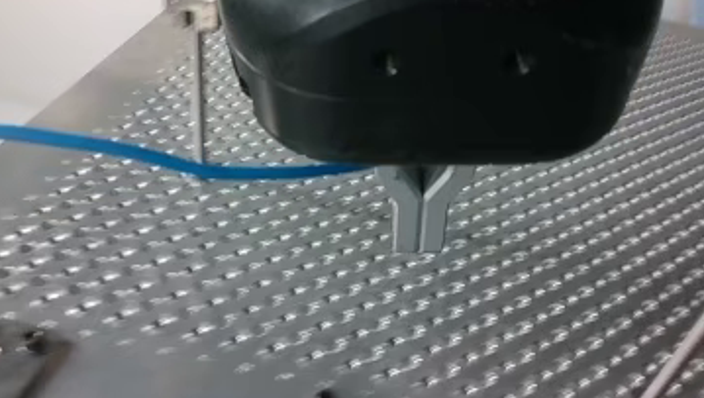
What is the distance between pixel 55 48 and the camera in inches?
60.70

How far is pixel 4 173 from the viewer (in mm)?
386

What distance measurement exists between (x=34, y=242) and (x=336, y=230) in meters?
0.173

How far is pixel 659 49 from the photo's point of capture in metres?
0.696

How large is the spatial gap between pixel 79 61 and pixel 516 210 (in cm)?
144.0

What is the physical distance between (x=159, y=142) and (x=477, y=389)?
27.8 centimetres

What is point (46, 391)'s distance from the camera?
0.273 m

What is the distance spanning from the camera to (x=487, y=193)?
1.428ft

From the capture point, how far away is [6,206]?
36.3 cm

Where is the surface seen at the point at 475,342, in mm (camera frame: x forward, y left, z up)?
(324, -68, -79)

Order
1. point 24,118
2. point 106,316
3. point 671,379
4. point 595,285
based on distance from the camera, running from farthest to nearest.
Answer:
point 24,118, point 595,285, point 106,316, point 671,379

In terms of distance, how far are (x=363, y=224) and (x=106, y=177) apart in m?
0.170

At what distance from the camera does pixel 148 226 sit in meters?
0.366

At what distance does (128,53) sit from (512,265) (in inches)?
14.73

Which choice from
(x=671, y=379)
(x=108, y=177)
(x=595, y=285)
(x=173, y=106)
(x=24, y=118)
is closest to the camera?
(x=671, y=379)

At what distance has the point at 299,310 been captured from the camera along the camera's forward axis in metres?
0.328

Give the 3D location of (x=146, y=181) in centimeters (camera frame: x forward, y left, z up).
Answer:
(39.8, 13.5, 1.2)

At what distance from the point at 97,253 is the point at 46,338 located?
0.201ft

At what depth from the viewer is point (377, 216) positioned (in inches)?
15.72

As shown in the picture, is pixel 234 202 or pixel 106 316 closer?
pixel 106 316

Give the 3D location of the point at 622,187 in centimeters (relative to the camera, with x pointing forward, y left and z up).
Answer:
(46.1, -21.2, 0.9)

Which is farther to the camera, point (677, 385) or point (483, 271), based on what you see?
point (483, 271)

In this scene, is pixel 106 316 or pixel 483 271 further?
pixel 483 271
